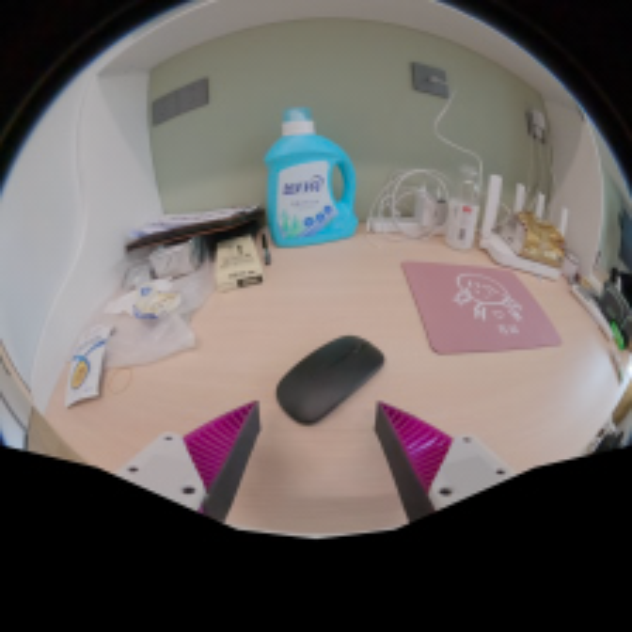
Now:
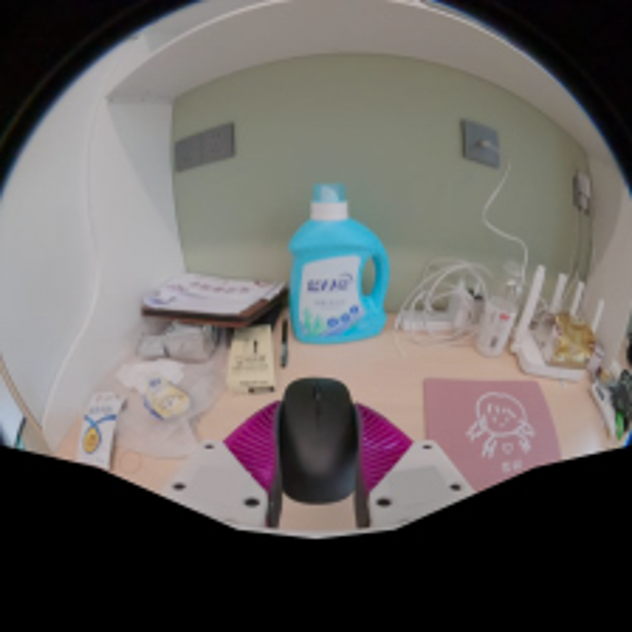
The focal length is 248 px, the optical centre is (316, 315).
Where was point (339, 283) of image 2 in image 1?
[312, 185]
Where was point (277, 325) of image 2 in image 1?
[257, 237]
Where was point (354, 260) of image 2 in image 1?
[323, 165]
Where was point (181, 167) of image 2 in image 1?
[158, 121]
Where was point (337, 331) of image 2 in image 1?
[313, 230]
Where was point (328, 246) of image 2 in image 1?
[300, 154]
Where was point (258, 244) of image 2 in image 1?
[232, 173]
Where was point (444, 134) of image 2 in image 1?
[396, 72]
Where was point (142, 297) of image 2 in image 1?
[126, 235]
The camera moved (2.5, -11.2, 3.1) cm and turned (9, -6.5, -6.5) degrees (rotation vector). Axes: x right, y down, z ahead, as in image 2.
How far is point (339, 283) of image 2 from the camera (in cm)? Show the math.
In image 1: (312, 185)
Lens distortion: too large to triangulate
Depth by eye ≈ 39.7 cm
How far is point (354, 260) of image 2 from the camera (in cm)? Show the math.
In image 1: (323, 165)
Lens distortion: too large to triangulate
Depth by eye ≈ 38.4 cm
